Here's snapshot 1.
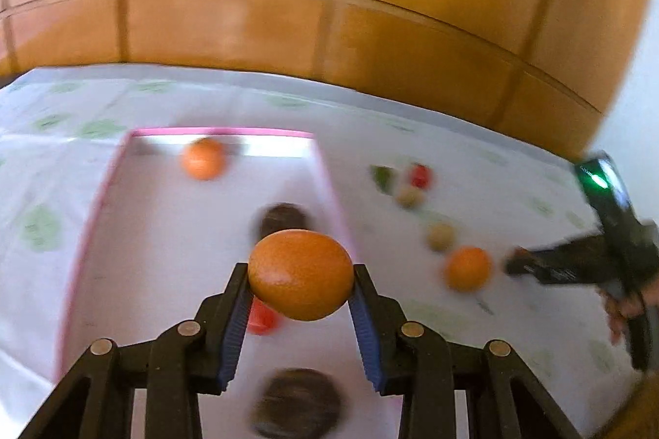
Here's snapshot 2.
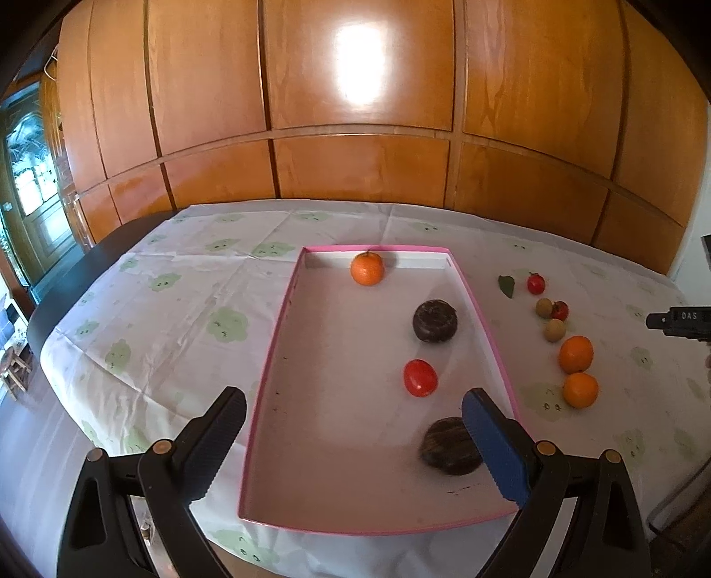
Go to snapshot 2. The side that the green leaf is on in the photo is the right.
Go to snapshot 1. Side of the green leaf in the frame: left.
